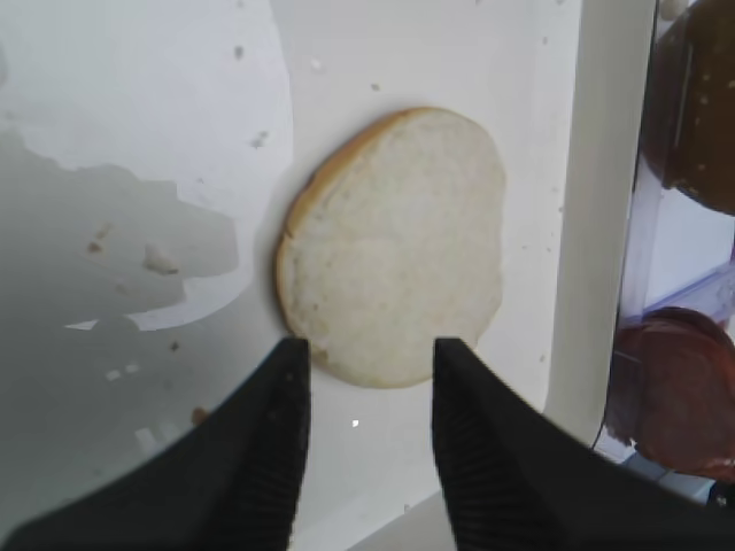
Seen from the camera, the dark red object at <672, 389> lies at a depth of 24.0 cm.
